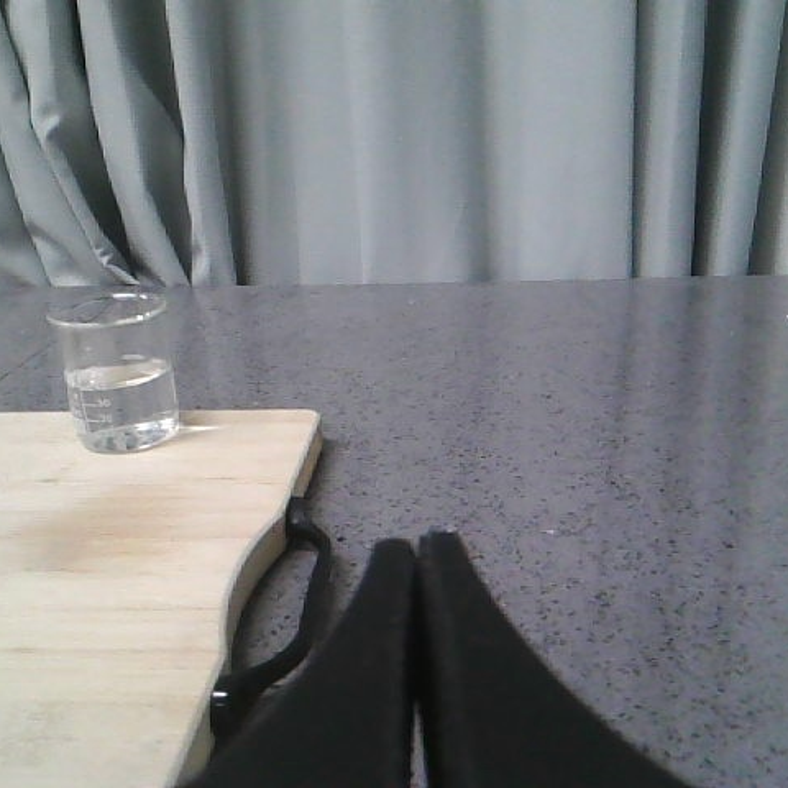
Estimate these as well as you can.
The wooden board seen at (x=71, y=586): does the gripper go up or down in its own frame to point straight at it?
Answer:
Move down.
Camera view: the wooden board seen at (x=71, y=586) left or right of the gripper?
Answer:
Left, that's it.
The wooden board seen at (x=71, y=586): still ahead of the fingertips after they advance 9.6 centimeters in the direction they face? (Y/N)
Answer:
Y
